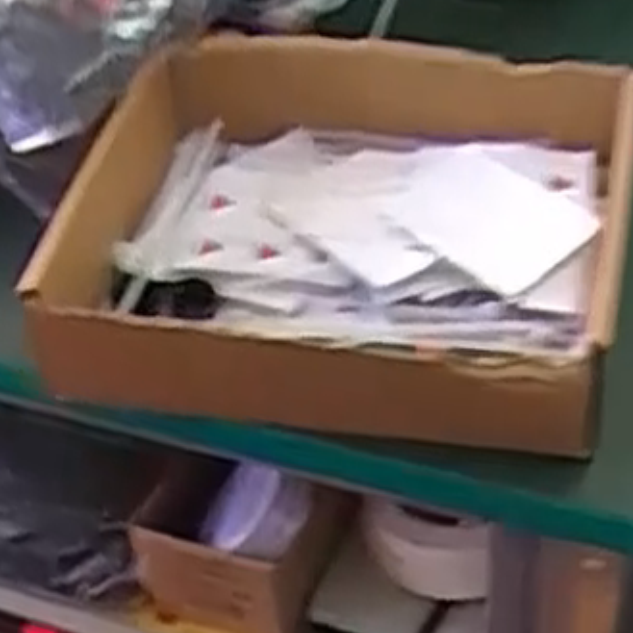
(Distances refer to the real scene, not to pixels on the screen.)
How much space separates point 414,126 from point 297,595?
25.5 cm

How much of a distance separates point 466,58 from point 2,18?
0.192 meters

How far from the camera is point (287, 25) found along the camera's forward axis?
2.164 ft

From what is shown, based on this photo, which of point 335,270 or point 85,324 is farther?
point 335,270

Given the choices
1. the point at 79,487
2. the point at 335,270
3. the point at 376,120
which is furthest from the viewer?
the point at 79,487

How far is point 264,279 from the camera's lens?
1.852 feet

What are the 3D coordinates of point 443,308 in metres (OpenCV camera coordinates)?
(0.051, -0.003, 0.554)

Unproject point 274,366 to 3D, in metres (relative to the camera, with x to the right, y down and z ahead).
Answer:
(-0.015, 0.018, 0.495)

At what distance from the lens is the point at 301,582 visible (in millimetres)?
715

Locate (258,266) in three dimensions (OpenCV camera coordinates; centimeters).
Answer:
(-2.3, -2.0, 57.0)

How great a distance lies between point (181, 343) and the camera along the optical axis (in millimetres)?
502

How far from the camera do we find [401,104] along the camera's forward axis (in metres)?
0.622

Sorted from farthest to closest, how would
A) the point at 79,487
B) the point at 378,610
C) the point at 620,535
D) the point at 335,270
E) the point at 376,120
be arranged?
the point at 79,487 → the point at 378,610 → the point at 376,120 → the point at 335,270 → the point at 620,535

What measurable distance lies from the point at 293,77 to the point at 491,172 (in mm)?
102

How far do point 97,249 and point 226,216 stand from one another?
56 mm

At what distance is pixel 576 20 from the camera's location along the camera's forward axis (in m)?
0.724

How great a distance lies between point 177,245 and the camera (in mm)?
583

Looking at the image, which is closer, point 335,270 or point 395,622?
point 335,270

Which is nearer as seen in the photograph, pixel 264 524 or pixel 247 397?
pixel 247 397

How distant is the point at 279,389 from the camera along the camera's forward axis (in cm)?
50.4

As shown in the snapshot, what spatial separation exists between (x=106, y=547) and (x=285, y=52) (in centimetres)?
27.9

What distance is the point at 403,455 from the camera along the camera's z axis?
512mm

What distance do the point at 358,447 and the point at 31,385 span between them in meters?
0.136
